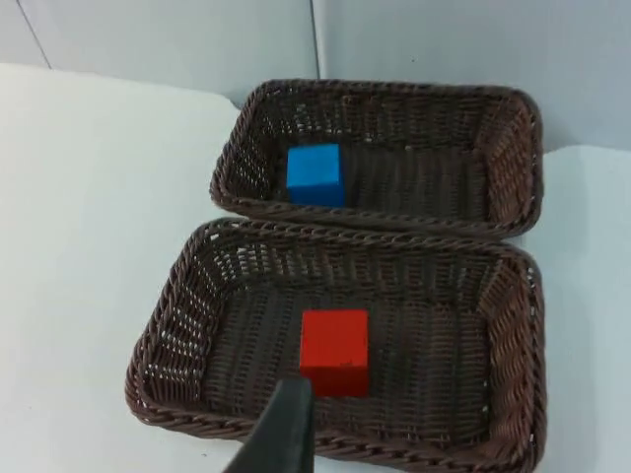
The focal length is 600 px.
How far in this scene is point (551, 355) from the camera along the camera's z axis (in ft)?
1.606

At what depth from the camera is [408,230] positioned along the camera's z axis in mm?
503

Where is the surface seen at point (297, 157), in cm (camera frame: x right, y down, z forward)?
(-1.6, -9.2, 57.1)

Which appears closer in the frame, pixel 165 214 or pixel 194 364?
pixel 194 364

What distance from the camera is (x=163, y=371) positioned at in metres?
0.465

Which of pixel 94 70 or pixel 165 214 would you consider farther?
pixel 94 70

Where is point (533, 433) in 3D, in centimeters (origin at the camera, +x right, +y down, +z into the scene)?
(14.2, 11.6, 39.1)

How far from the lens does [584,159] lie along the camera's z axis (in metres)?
0.628

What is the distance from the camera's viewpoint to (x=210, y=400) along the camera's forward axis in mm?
478

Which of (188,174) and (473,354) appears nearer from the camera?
(473,354)

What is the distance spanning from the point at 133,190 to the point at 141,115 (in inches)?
5.32

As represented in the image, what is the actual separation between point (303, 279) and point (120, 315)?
0.175 metres

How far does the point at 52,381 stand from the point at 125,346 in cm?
6.6

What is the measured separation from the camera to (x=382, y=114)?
24.81 inches

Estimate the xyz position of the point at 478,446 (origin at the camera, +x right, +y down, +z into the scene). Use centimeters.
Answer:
(11.5, 13.6, 42.5)

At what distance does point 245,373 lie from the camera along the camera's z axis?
489 mm

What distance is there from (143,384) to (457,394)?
0.235 m

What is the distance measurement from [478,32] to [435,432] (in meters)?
0.380

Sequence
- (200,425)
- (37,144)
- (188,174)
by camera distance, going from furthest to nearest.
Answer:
(37,144)
(188,174)
(200,425)

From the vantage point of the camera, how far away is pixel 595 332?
0.499 m

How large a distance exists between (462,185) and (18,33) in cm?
62.3

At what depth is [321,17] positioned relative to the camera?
632 millimetres

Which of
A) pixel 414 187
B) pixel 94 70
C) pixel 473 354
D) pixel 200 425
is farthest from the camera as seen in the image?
pixel 94 70
